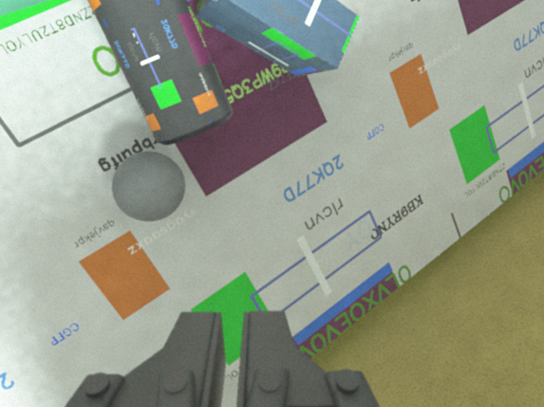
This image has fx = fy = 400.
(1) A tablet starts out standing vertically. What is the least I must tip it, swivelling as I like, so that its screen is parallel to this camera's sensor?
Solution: around 64 deg
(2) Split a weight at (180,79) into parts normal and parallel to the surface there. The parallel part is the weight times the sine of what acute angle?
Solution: around 3 deg
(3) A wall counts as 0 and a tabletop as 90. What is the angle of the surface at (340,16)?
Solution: around 90 deg
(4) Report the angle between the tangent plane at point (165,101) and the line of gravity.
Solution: around 58 deg
